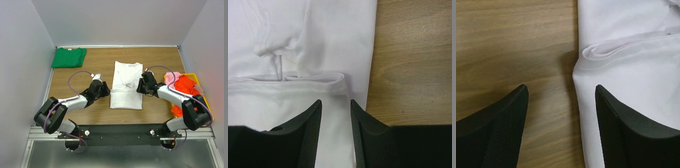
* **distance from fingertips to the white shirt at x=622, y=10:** 0.11 m
